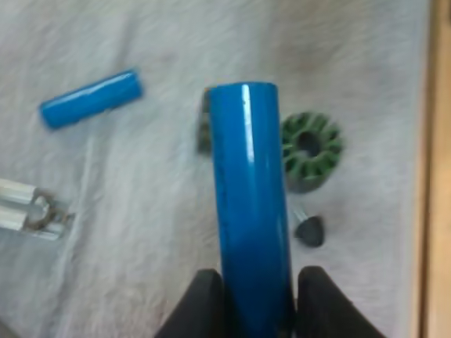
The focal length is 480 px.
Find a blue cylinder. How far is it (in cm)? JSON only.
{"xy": [243, 107], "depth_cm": 10.0}
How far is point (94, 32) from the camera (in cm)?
33.4
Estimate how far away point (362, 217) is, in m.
0.299
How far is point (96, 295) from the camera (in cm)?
28.6
